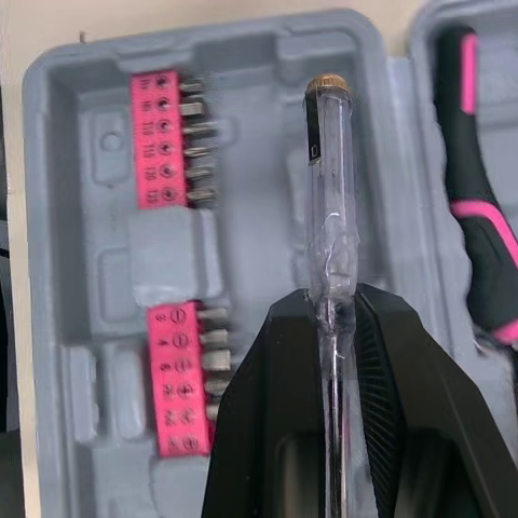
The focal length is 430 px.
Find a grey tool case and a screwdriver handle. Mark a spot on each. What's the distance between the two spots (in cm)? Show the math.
Grey tool case: at (100, 466), depth: about 13.7 cm
Screwdriver handle: at (506, 302), depth: about 12.5 cm
Gap in the image plane: about 13.7 cm
Depth gap = 13.7 - 12.5 = 1.2 cm
Straight-line distance = sqrt(gap in the image plane^2 + depth gap^2) = sqrt(13.7^2 + 1.2^2) = 13.8 cm
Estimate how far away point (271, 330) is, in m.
0.075
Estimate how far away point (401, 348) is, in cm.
6.9
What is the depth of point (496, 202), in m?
0.131
